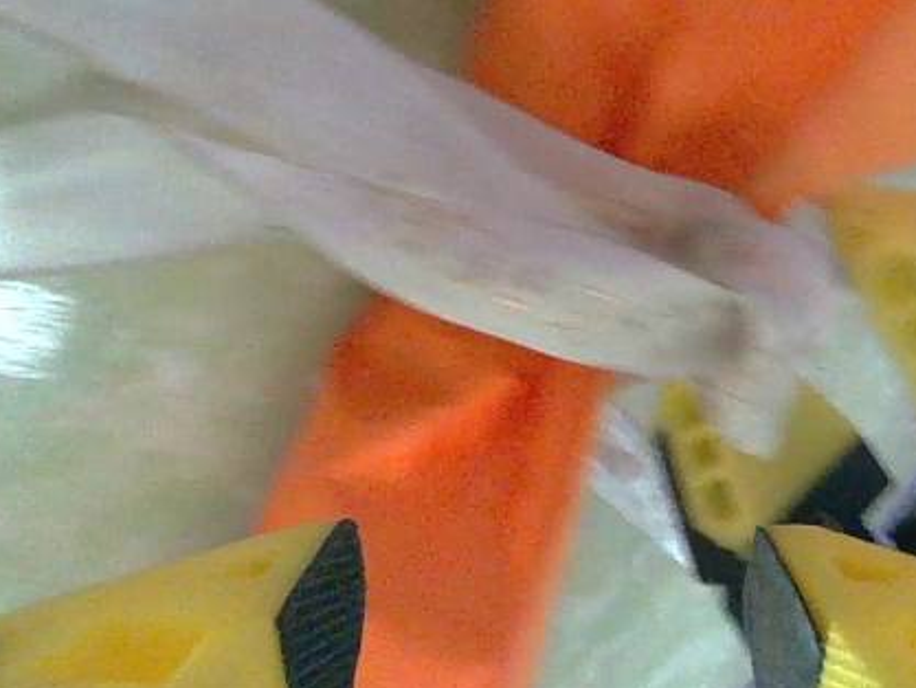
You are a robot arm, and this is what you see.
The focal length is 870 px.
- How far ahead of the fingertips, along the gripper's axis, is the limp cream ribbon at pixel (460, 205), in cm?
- approximately 5.0 cm
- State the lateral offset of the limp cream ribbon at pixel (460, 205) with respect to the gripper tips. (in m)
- left by 0.015 m
